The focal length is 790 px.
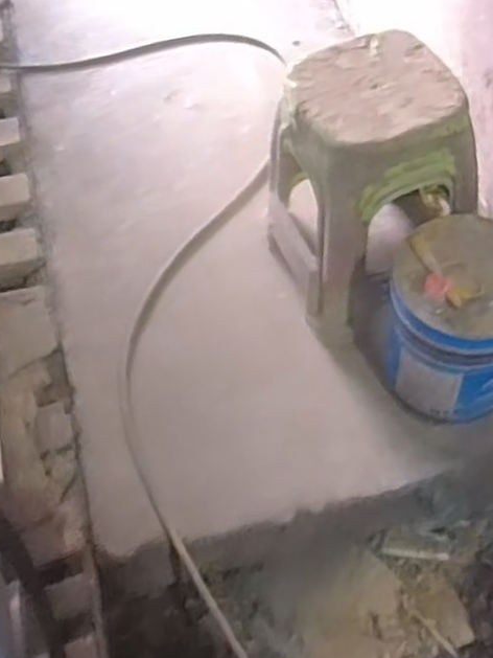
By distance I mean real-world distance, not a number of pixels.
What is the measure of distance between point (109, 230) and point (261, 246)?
39.7 cm

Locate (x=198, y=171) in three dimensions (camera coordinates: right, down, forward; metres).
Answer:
(-0.121, -0.401, 2.002)

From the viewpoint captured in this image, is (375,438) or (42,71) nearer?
(375,438)

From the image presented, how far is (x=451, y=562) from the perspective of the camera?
1725mm

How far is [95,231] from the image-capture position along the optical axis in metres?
1.947

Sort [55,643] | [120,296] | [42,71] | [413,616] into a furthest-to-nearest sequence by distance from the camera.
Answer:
1. [42,71]
2. [120,296]
3. [413,616]
4. [55,643]

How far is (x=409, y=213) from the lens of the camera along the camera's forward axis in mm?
1833

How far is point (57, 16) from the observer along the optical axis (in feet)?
8.162

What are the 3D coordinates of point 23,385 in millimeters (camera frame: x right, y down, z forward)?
(-470, 118, 1707)

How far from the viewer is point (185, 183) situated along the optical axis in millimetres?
1981

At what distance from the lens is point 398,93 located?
1387mm

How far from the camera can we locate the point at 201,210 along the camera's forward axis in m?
1.926

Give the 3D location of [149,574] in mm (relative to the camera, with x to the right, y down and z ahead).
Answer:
(-190, 485, 1601)

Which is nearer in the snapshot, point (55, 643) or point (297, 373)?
point (55, 643)

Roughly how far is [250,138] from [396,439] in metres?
0.874

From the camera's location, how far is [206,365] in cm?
169.1

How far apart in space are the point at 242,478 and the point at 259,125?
950 mm

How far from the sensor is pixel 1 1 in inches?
99.73

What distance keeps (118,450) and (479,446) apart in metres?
0.734

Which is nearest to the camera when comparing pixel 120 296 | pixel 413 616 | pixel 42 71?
pixel 413 616

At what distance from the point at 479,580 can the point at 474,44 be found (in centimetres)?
112.3

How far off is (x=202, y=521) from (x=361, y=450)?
34.4cm

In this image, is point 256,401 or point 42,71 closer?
point 256,401
